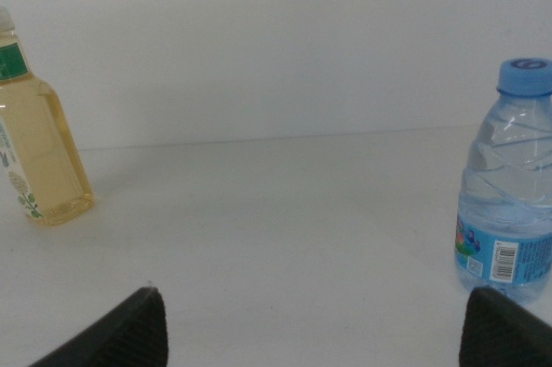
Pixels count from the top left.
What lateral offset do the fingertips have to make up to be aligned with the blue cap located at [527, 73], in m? 0.126 to the right
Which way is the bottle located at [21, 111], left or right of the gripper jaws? left
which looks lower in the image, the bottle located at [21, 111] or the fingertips the fingertips
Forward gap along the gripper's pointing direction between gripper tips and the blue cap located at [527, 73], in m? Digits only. 0.179
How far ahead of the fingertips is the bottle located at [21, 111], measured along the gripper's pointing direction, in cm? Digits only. 33.7
